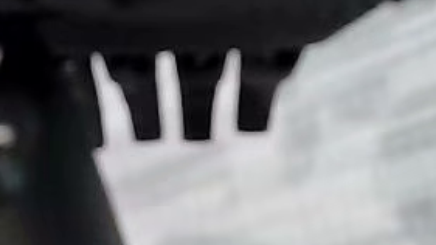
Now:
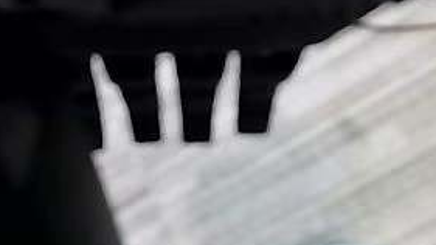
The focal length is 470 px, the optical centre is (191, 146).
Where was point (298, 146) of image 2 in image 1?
[394, 127]
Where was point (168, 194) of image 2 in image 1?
[244, 149]
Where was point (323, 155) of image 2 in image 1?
[420, 144]
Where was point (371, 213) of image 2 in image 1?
out of view
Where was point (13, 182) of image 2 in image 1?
on the gripper
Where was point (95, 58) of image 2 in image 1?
on the gripper
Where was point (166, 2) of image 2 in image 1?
on the gripper
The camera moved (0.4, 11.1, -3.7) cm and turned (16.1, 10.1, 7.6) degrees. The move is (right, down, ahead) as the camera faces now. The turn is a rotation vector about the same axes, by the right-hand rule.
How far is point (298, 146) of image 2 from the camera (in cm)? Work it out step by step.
Same point in image 1: (394, 127)
Lens distortion: small
With the camera's turn undone = (394, 127) rotated by (-16.1, -10.1, -7.6) degrees = (309, 238)
Disparity in y = 238 - 146 = 92 px
Pixels from centre = 238 - 146 = 92 px
Depth = (focal length × move down - pixels from centre × move ahead) / disparity = (470 × 11.1 - 92 × (-3.7)) / 92 = (5217 - (-340.4)) / 92 = 5557.4 / 92 = 60.4 cm
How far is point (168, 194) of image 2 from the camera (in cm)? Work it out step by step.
Same point in image 1: (244, 149)
Lens distortion: small
With the camera's turn undone = (244, 149) rotated by (-16.1, -10.1, -7.6) degrees = (170, 283)
Disparity in y = 283 - 194 = 89 px
Pixels from centre = 283 - 146 = 137 px
Depth = (focal length × move down - pixels from centre × move ahead) / disparity = (470 × 11.1 - 137 × (-3.7)) / 89 = (5217 - (-506.9)) / 89 = 5723.9 / 89 = 64.3 cm
